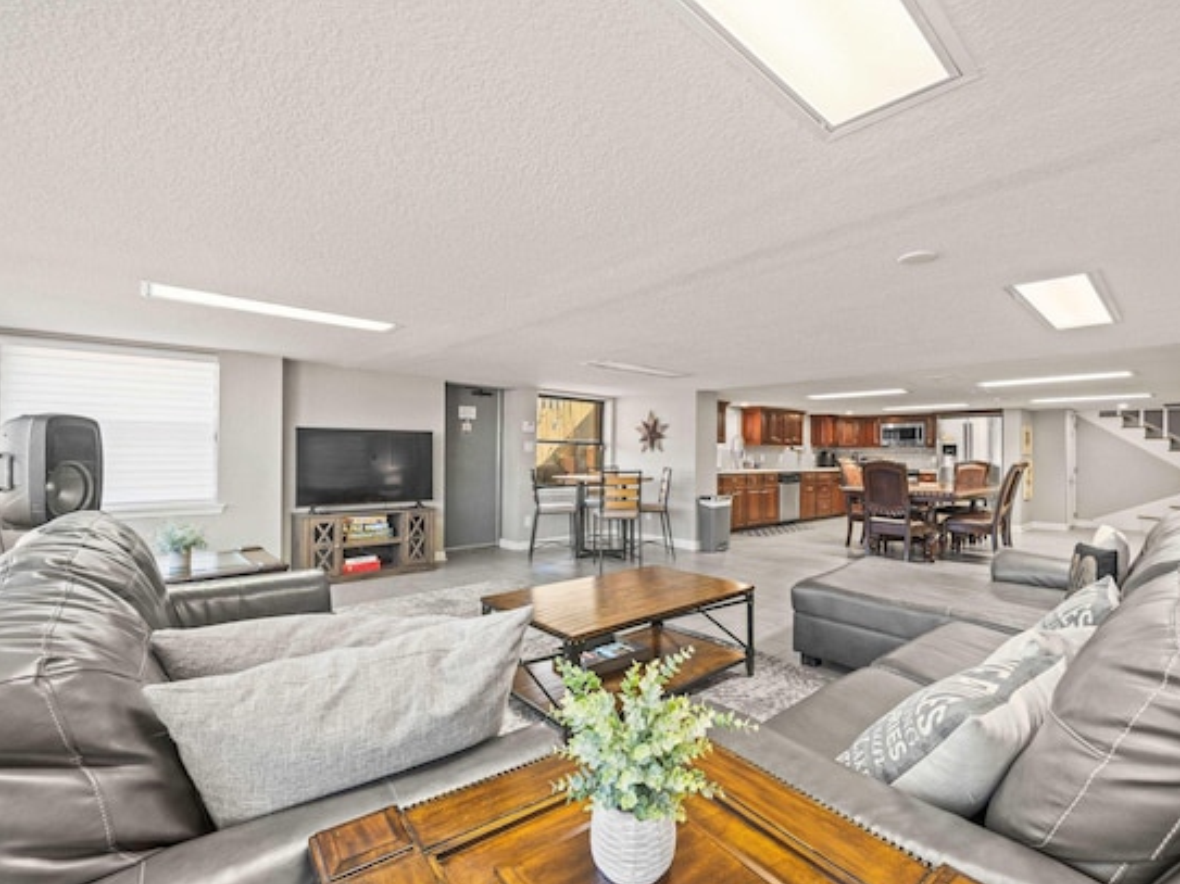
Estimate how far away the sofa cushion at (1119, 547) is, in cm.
245.5
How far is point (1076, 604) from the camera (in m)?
1.666
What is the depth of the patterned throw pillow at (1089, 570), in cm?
231.6
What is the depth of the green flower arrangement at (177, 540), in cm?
307.8
